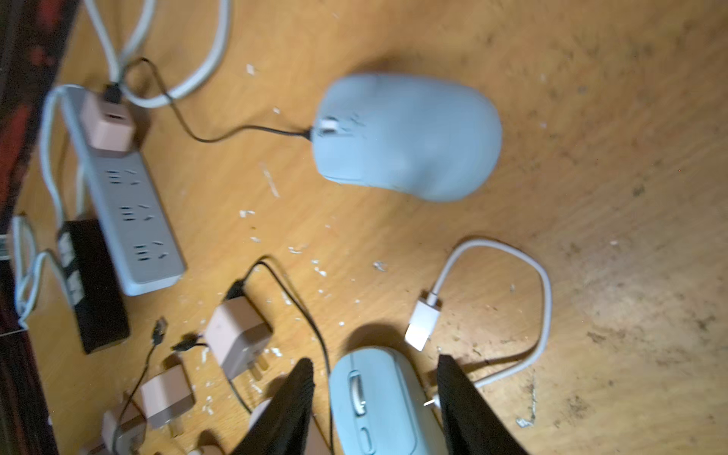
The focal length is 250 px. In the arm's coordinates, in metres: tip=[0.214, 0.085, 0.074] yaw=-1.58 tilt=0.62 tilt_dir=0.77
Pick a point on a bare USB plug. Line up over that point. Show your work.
Bare USB plug: at (422, 323)
Where the gripper would land: (417, 313)
Error right in the image ≈ 0.003 m
Error up in the image ≈ -0.005 m
Image right, in the arm's axes = (cos(yaw), sin(yaw)) = (cos(-1.58), sin(-1.58)) = (-0.009, -1.000)
Image up, in the arm's axes = (-sin(yaw), cos(yaw)) = (1.000, -0.009)
Move = error right * image right + error up * image up = 0.003 * (-0.009, -1.000) + (-0.005) * (1.000, -0.009) = (-0.005, -0.003) m
New position = tip + move = (0.214, 0.085) + (-0.005, -0.003) = (0.209, 0.082) m
Length of the move = sqrt((-0.005)^2 + (-0.003)^2) = 0.006 m
Lined up to begin with (within 0.02 m)? 0.006 < 0.02, so yes
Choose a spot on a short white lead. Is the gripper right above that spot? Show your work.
Short white lead: at (549, 303)
Where the gripper would land: (417, 313)
Error right in the image ≈ 0.066 m
Error up in the image ≈ 0.015 m
Image right, in the arm's axes = (cos(yaw), sin(yaw)) = (cos(-1.58), sin(-1.58)) = (-0.009, -1.000)
Image up, in the arm's axes = (-sin(yaw), cos(yaw)) = (1.000, -0.009)
Move = error right * image right + error up * image up = 0.066 * (-0.009, -1.000) + 0.015 * (1.000, -0.009) = (0.014, -0.066) m
New position = tip + move = (0.214, 0.085) + (0.014, -0.066) = (0.228, 0.019) m
Length of the move = sqrt(0.014^2 + (-0.066)^2) = 0.067 m
Lined up (within 0.02 m)? 0.067 >= 0.02, so no
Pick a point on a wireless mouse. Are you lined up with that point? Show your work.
Wireless mouse: at (405, 135)
Where the gripper would land: (417, 313)
Error right in the image ≈ 0.002 m
Error up in the image ≈ 0.090 m
Image right, in the arm's axes = (cos(yaw), sin(yaw)) = (cos(-1.58), sin(-1.58)) = (-0.009, -1.000)
Image up, in the arm's axes = (-sin(yaw), cos(yaw)) = (1.000, -0.009)
Move = error right * image right + error up * image up = 0.002 * (-0.009, -1.000) + 0.090 * (1.000, -0.009) = (0.090, -0.003) m
New position = tip + move = (0.214, 0.085) + (0.090, -0.003) = (0.304, 0.082) m
Length of the move = sqrt(0.090^2 + (-0.003)^2) = 0.090 m
Lined up (within 0.02 m)? 0.090 >= 0.02, so no
